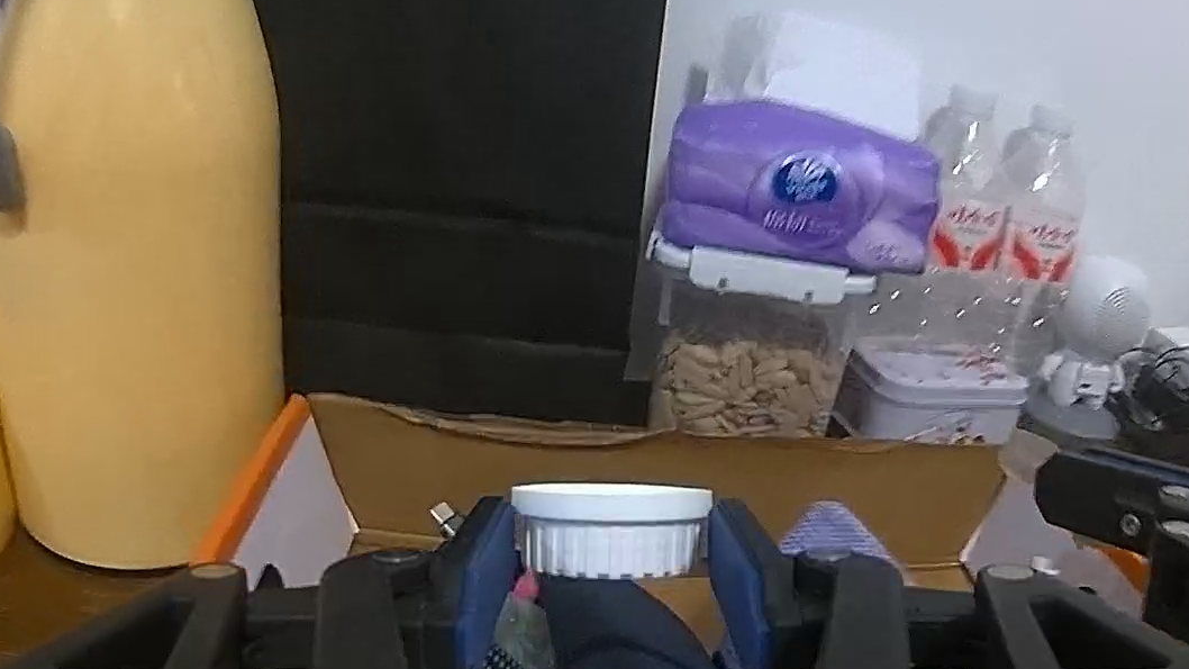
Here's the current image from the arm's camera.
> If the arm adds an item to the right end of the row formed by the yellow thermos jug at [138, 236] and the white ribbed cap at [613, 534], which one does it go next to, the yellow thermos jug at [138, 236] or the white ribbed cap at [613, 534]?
The white ribbed cap.
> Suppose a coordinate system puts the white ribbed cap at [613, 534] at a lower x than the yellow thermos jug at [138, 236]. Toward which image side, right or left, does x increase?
Left.
